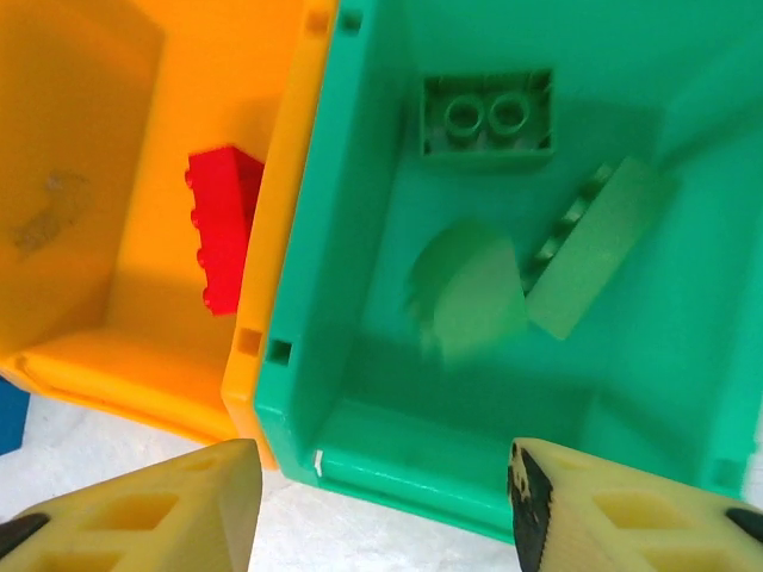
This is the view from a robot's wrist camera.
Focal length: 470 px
Prompt: Nudge the settled green bricks located at (x=487, y=113) a little rightward in the picture: are the red brick located at (x=221, y=225) and the settled green bricks located at (x=487, y=113) then further apart or closer together?
Response: Further apart

Prompt: Trimming one side off the image so that the part of the orange bin located at (x=95, y=179) is cut out, which side goes, the right or left?
Response: Left

Prompt: Compared with panning right, does panning the camera left carry less or more chance of the orange bin located at (x=95, y=179) blocking the middle of the view?
Response: More

Prompt: If a person looks straight into the lens, is the red brick located at (x=221, y=225) on their left side relative to the blurry pale green blob located at (x=466, y=291)?
Response: No

